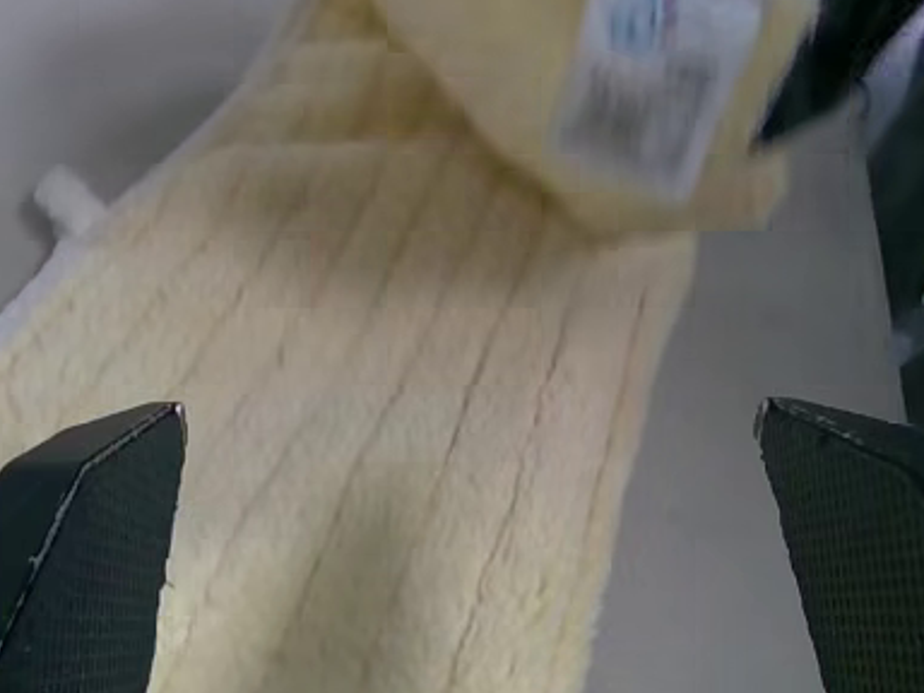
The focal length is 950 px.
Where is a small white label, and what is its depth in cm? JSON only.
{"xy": [667, 39], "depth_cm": 14.4}
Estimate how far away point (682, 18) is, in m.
0.141
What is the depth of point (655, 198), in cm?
16.3
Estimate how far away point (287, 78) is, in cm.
23.9
